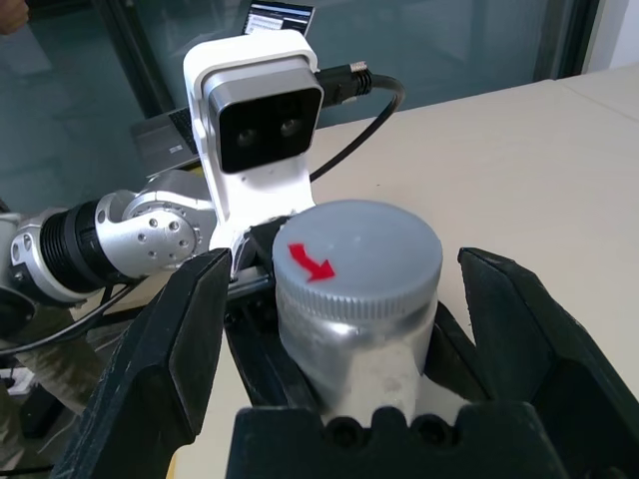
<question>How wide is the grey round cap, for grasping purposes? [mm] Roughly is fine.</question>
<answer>46</answer>
